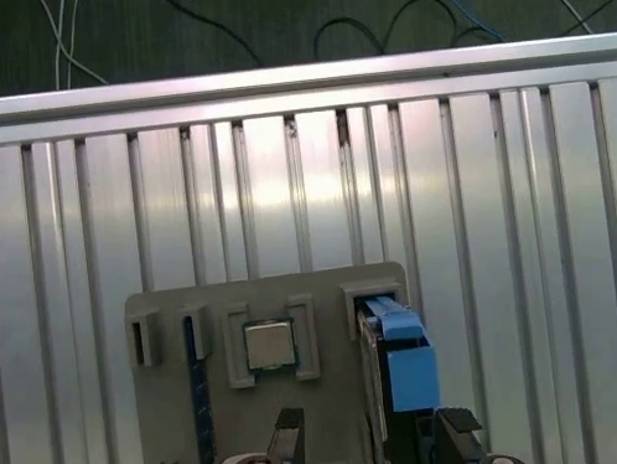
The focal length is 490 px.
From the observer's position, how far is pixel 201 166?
379 mm

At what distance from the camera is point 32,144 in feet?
1.259

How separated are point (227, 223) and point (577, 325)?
0.919 ft

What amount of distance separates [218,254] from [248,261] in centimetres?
2.3

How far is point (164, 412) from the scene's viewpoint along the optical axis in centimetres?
36.2

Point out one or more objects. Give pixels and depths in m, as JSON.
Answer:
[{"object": "disk", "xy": [399, 364], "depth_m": 0.209}]

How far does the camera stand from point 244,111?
37.8 centimetres

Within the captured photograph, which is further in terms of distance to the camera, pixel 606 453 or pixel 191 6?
pixel 191 6

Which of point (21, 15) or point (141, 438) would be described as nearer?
point (141, 438)

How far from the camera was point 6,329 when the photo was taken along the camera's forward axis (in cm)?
37.8

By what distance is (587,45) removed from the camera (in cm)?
36.8

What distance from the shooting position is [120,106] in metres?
0.385

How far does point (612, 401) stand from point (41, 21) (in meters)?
1.431

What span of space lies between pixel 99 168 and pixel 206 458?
0.226 metres

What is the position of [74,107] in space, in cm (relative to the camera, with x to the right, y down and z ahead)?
(-17.6, -9.4, 38.3)

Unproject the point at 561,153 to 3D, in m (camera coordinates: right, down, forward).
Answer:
(0.196, -0.061, 0.368)

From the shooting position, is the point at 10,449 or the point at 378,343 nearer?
the point at 378,343

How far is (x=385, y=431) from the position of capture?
21.3cm
